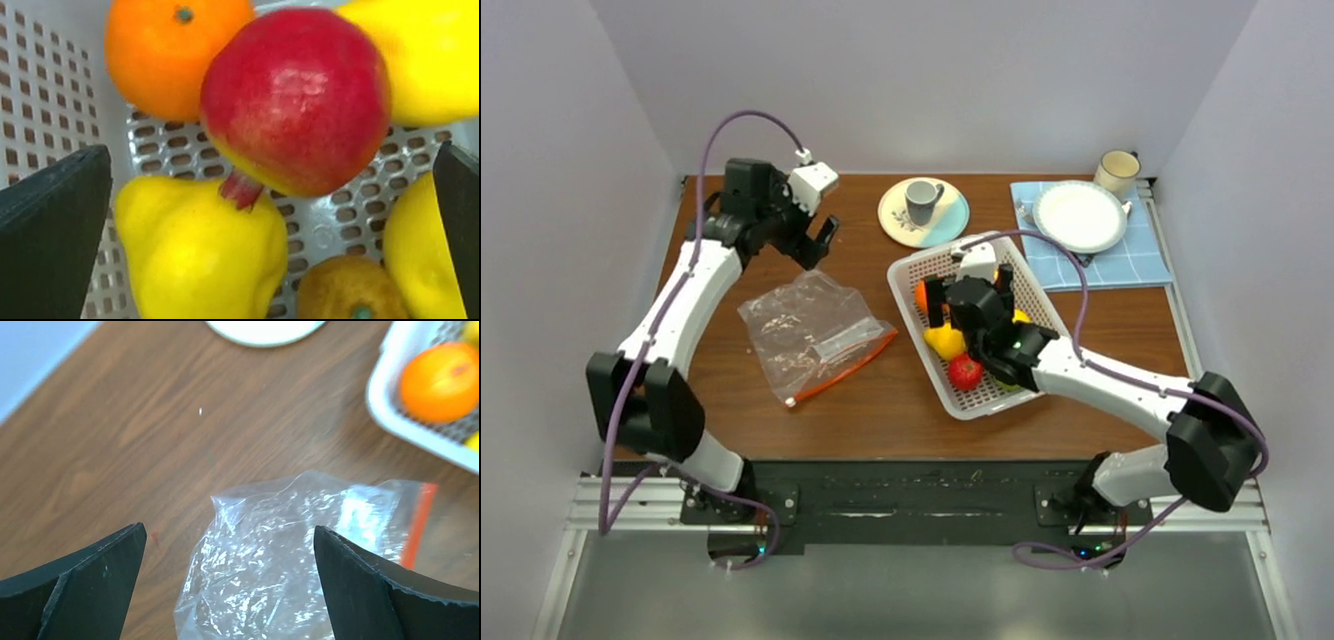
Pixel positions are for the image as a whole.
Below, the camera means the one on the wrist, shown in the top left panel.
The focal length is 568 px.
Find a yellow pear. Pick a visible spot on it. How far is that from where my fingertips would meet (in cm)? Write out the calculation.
Where the fingertips would meet: pixel (270, 157), depth ≈ 14.9 cm
Yellow pear: pixel (200, 262), depth ≈ 21.8 cm
Forward = object depth − fingertip depth = 21.8 − 14.9 = 6.9 cm
Right of the fingertips ≈ -2.8 cm
Down from the fingertips ≈ 4.9 cm
Total distance = √(forward² + right² + down²) = √(6.9² + (-2.8)² + 4.9²) = 8.9 cm
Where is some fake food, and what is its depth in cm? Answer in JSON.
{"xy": [295, 99], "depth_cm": 17.9}
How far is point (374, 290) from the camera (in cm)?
22.7
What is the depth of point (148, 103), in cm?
25.7
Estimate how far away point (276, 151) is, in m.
0.18
